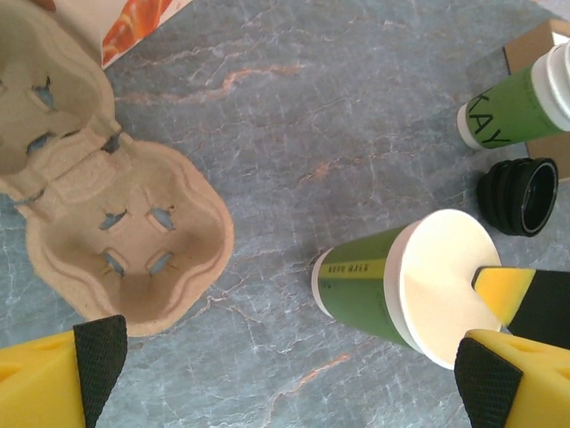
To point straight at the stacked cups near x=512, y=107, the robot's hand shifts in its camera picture up.
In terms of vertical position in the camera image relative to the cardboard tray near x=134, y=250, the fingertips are further down.
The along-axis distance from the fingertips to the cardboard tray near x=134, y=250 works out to 14 cm.
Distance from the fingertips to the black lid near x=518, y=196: 38 cm.
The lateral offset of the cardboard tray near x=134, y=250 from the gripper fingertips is 11 cm to the left.
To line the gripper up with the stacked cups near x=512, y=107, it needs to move 24 cm to the right.
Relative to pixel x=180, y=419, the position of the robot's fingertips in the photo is higher.
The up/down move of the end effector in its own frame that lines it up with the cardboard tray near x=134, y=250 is 6 cm down.
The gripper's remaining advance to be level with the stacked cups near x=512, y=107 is 31 cm.
